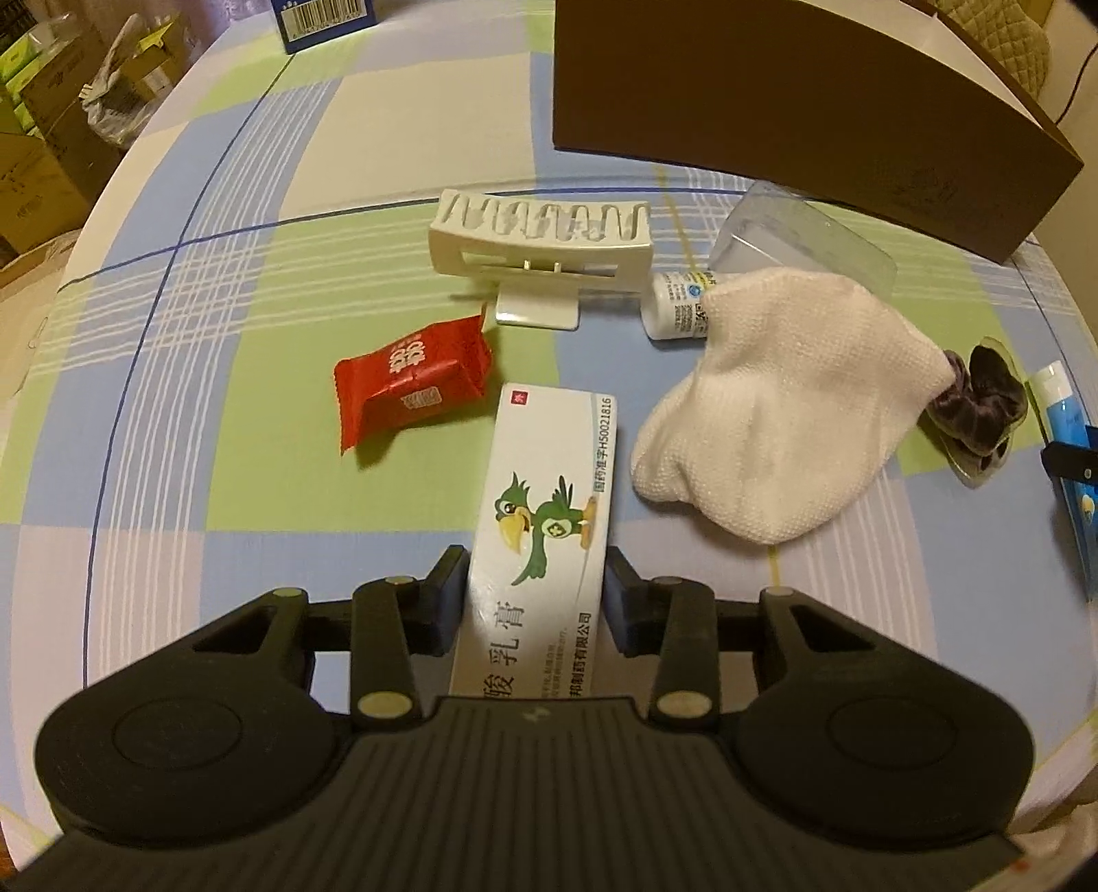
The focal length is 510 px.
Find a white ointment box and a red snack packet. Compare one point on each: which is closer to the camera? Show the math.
White ointment box: pixel (550, 495), depth ≈ 14.8 cm
Red snack packet: pixel (412, 385), depth ≈ 16.9 cm
Compare the depths: 14.8 < 16.9
Closer to the camera: white ointment box
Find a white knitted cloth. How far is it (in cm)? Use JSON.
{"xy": [776, 405], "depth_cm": 13.8}
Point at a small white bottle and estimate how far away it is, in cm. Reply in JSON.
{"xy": [676, 306], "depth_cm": 18.6}
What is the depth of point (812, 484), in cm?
13.8
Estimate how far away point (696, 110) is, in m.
0.217
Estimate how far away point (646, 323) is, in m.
0.204
